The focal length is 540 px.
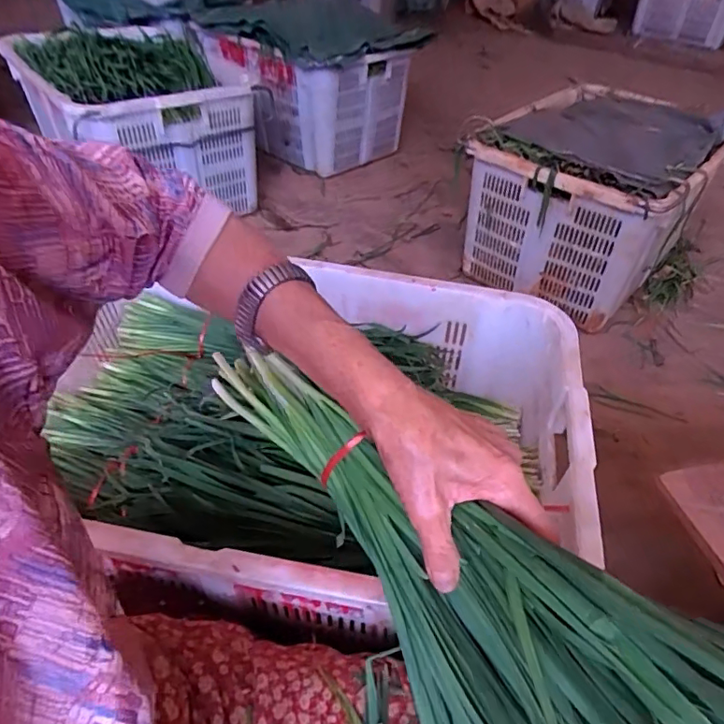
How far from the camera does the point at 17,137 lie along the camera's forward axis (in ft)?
0.905

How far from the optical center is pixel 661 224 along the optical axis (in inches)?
42.30

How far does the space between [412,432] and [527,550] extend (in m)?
0.084

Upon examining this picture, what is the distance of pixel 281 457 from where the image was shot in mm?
620

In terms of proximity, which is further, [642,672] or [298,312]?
[298,312]

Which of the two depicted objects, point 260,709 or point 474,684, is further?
point 260,709

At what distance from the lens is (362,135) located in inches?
68.56

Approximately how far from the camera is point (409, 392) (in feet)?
0.988

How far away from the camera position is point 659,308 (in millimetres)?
1342

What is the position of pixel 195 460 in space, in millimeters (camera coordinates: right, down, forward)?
(-178, 107, 589)

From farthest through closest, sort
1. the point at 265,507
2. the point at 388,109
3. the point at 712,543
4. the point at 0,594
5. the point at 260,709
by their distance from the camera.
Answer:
the point at 388,109, the point at 265,507, the point at 712,543, the point at 260,709, the point at 0,594

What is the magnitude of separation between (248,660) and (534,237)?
1045mm

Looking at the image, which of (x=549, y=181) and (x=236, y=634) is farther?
(x=549, y=181)

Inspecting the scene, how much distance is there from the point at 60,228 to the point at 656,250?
3.896 feet

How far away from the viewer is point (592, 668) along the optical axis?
23.5cm

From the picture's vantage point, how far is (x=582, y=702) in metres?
0.240

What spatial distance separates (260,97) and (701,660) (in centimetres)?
164.2

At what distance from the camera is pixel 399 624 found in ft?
1.091

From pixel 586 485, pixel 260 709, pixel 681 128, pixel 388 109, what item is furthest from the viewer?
pixel 388 109

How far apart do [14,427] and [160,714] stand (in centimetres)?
21.8

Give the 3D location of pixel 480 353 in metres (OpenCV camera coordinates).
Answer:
(0.179, -0.012, 0.804)

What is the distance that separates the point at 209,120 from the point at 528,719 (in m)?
1.542

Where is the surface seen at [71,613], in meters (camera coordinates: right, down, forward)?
(-0.118, 0.103, 0.224)
